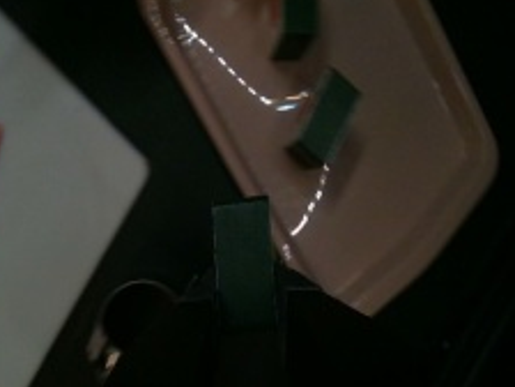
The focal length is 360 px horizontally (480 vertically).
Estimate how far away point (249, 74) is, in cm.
23.0
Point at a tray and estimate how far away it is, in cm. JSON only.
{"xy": [419, 155], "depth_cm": 24.2}
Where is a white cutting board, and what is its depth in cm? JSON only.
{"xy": [65, 180], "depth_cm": 22.4}
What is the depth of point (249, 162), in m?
0.233
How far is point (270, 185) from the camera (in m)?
0.235
